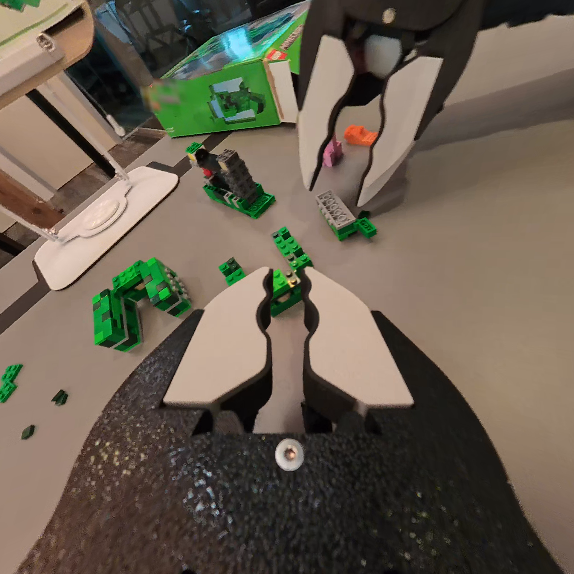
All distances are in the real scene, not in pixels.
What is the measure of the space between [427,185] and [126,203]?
1.298 feet

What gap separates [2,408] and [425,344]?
37.0cm

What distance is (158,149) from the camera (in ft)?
1.528

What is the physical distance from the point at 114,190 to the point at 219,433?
488 millimetres

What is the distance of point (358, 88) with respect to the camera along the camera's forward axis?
193 millimetres

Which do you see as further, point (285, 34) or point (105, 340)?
point (285, 34)

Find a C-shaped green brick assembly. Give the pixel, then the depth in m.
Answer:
[290,248], 0.196 m

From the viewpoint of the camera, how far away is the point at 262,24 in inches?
14.95

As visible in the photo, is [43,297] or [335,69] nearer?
[335,69]

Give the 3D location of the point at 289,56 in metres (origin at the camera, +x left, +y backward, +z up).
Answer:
(-0.003, -0.289, 0.277)

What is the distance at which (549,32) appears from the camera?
260 millimetres

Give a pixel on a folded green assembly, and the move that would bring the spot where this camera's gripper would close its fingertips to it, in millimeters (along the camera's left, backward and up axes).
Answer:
[133, 301], offset (150, -91, -23)

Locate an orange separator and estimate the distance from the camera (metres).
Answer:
(360, 136), 0.261 metres

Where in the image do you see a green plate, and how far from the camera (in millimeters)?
(261, 206), 253 millimeters

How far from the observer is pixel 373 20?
5.41 inches

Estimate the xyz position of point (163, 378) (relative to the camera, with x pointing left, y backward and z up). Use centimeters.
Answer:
(3.5, -6.9, -2.6)

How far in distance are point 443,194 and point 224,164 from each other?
191 millimetres

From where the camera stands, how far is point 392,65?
0.539ft

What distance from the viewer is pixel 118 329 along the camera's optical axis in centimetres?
19.6

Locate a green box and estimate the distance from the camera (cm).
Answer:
[223, 102], 35.4 cm

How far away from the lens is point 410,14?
13.2cm

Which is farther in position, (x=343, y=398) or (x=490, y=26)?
(x=490, y=26)
